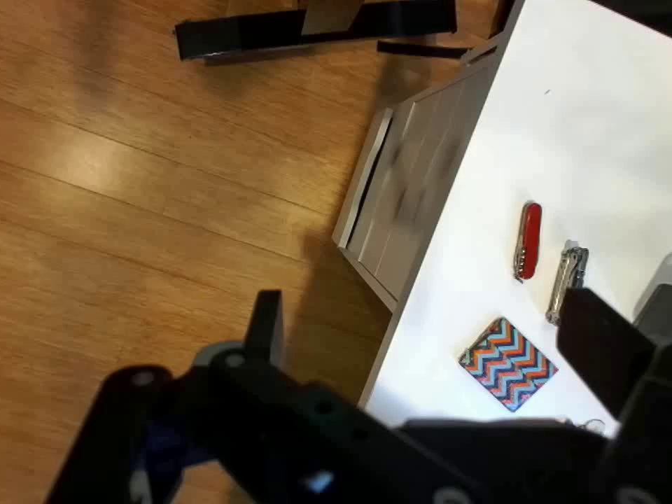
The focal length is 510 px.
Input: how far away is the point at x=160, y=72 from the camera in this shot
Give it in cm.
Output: 120.6 centimetres
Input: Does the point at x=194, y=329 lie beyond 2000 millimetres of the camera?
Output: no
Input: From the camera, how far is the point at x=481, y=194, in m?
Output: 0.600 metres
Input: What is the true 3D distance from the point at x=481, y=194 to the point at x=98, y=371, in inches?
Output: 44.0 inches
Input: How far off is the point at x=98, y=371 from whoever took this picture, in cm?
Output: 130.7 centimetres
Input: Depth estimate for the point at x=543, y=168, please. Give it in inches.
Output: 23.8 inches
